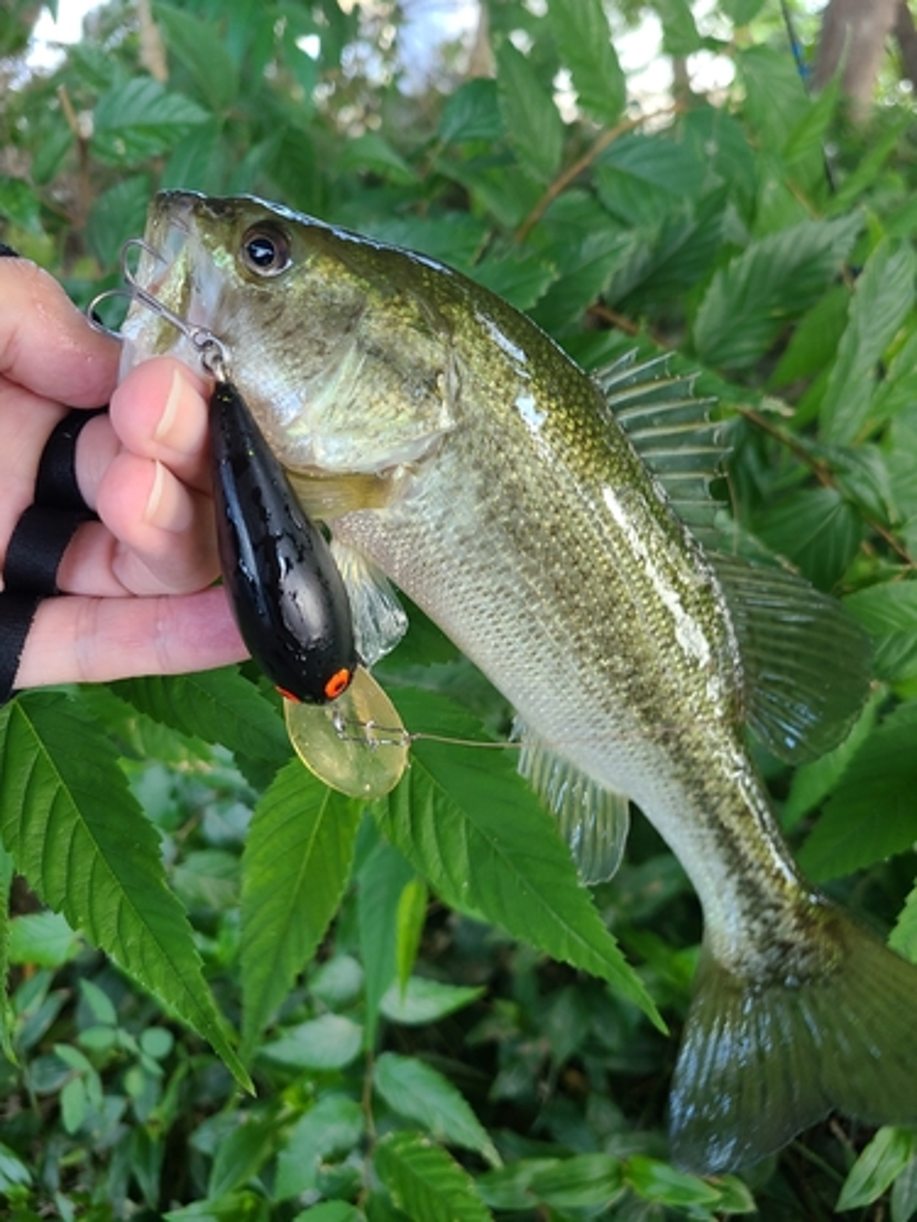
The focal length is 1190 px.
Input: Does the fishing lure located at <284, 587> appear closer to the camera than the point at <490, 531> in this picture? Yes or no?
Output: yes
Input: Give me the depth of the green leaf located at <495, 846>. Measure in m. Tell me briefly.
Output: Maybe 0.25 meters.
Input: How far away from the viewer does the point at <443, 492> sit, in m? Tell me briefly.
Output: About 0.23 meters.
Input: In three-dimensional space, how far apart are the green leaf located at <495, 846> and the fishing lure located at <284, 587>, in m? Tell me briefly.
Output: Somewhere around 0.08 meters.
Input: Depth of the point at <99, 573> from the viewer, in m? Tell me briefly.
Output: Approximately 0.26 meters.
